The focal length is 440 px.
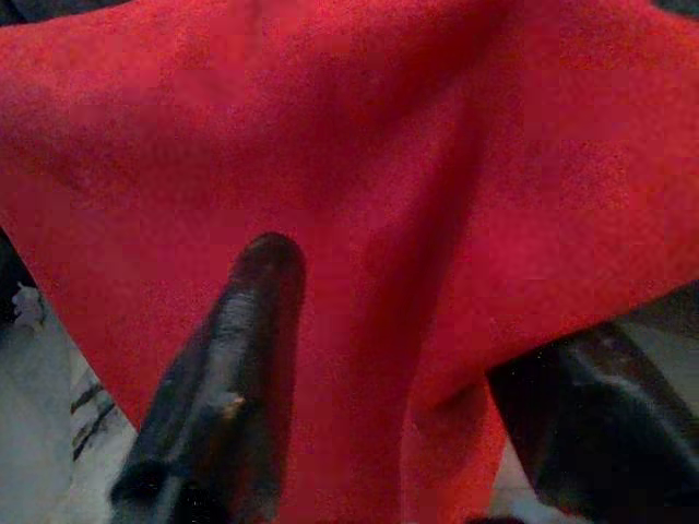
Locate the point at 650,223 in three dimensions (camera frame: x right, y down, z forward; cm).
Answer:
(3.9, -0.3, 5.7)

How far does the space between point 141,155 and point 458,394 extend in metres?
0.106

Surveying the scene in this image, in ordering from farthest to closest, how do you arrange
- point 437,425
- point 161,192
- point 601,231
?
point 161,192 → point 437,425 → point 601,231

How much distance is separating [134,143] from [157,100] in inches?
0.61

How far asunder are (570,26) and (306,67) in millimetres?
51

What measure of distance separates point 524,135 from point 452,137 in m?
0.015

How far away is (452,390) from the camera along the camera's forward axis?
76 millimetres

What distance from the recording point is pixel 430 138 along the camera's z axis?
86mm

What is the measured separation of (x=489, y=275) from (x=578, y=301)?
14 millimetres

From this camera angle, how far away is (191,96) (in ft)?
0.370

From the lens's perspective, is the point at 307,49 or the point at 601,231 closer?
the point at 601,231

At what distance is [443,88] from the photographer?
81 millimetres

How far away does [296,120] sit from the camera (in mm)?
102

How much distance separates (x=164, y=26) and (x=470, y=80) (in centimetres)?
9.0

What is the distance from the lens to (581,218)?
0.062m

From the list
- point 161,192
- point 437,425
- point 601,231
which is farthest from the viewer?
point 161,192

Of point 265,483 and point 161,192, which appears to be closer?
point 265,483

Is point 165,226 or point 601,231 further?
point 165,226

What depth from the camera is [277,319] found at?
7.0 cm

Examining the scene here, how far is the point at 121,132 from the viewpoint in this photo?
0.127 m

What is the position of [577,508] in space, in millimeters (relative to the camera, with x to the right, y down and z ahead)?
(31, 35, 60)

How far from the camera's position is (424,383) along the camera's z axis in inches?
3.29

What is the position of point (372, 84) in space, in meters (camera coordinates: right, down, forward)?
(0.004, -0.033, 0.089)
